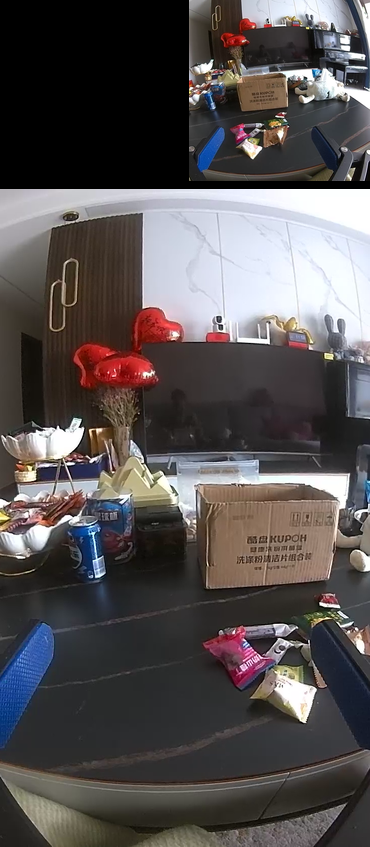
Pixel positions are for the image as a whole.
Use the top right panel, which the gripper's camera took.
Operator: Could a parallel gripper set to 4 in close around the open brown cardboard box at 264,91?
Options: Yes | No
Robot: No
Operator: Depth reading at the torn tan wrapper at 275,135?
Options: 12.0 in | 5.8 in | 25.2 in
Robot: 12.0 in
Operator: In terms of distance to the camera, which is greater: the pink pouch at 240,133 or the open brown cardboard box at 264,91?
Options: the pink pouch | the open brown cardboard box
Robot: the open brown cardboard box
